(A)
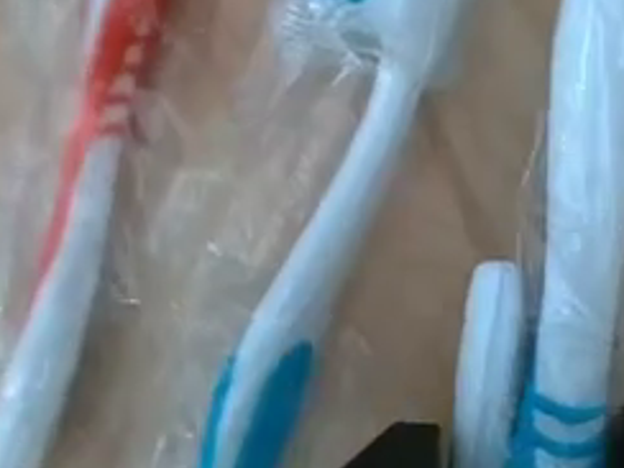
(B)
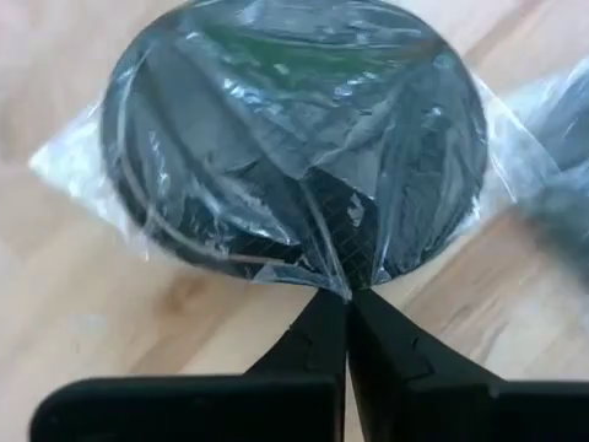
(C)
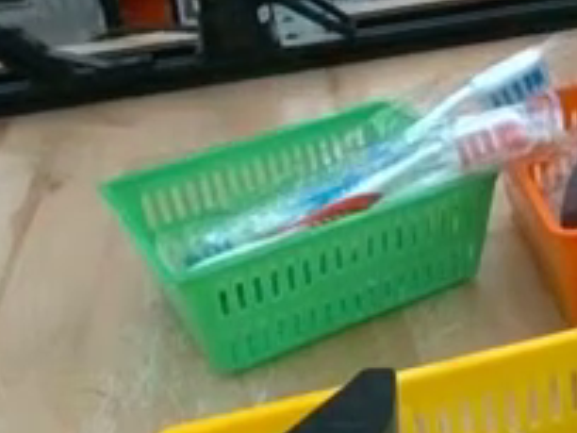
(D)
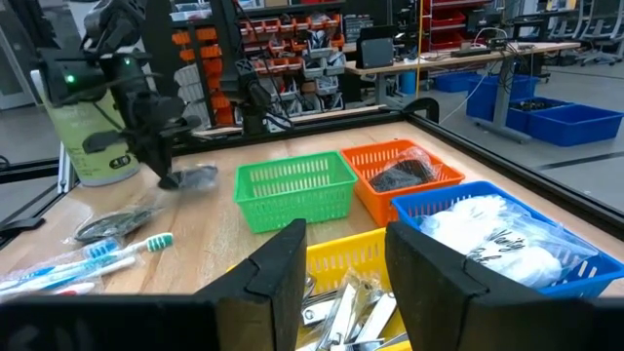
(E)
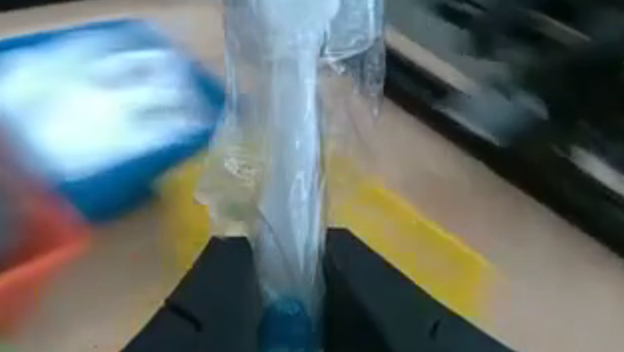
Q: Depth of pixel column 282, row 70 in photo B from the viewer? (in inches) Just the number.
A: 4.5
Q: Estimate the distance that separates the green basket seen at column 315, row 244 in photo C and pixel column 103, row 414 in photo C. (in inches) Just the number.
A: 4.2
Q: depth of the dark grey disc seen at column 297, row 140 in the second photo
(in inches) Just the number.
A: 4.3
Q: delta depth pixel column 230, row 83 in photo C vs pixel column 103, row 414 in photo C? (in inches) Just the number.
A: 14.1
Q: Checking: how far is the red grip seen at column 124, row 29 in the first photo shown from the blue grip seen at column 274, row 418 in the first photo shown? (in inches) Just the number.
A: 2.3
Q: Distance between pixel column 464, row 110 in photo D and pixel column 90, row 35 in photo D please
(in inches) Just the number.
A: 172.4
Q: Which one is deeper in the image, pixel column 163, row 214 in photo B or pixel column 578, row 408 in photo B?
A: pixel column 163, row 214 in photo B
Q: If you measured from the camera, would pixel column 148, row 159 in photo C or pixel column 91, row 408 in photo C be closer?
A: pixel column 91, row 408 in photo C
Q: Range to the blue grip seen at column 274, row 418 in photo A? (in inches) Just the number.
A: 4.4
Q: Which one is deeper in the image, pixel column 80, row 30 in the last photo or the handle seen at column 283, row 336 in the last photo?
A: pixel column 80, row 30 in the last photo
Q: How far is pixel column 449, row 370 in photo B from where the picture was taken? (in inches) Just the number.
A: 2.4
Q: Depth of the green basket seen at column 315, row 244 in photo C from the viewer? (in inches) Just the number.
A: 14.7
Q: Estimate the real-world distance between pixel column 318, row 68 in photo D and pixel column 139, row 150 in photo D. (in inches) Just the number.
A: 80.6
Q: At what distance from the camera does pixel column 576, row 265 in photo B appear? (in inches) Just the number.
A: 5.4
